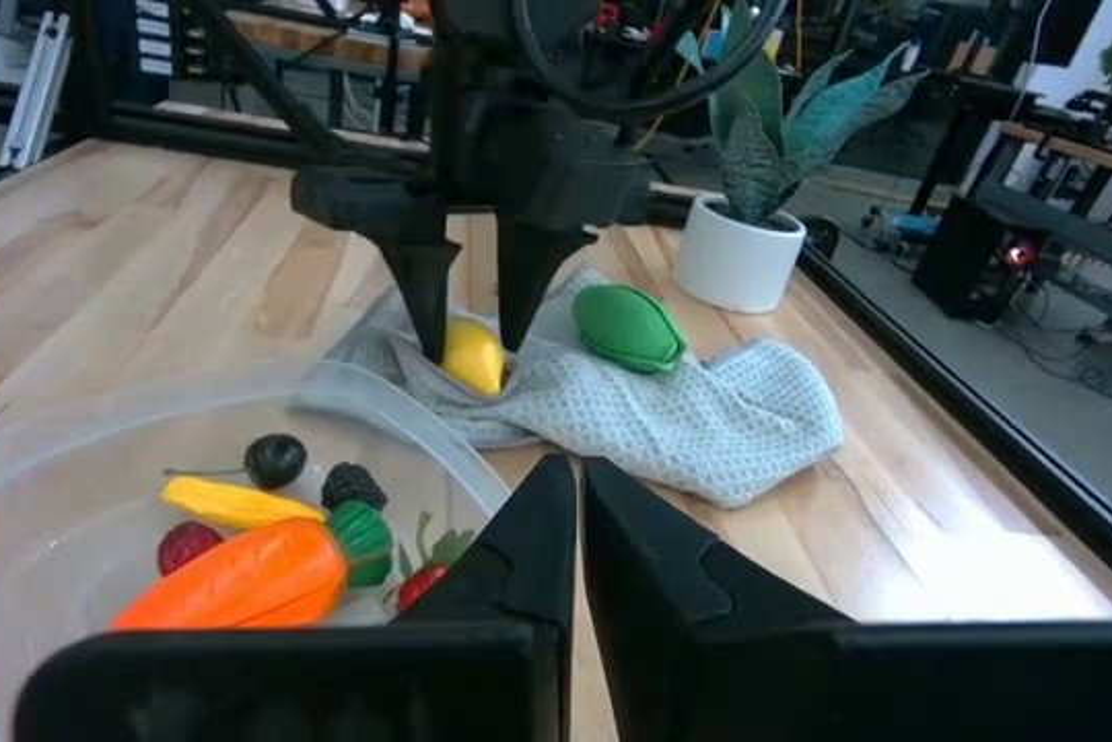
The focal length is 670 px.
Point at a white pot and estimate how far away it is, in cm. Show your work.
Position in the image: (748, 235)
Opposite edges: (682, 238), (790, 273)
Size in pixels = √((790 − 682)² + (273 − 238)²) = 114 px
Physical size ≈ 9.5 cm
Depth = focal length × physical size ÷ size in pixels = 670 × 9.5 ÷ 114 = 55.8 cm
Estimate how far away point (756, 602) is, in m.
0.06
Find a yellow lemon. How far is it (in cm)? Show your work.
Position in the image: (472, 355)
Opposite edges: (471, 386), (479, 323)
Size in pixels = √((479 − 471)² + (386 − 323)²) = 64 px
Physical size ≈ 3.7 cm
Depth = focal length × physical size ÷ size in pixels = 670 × 3.7 ÷ 64 = 38.7 cm
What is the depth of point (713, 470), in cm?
34.7
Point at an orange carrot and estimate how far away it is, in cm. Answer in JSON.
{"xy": [244, 578], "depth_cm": 19.6}
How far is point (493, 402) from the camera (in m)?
0.36
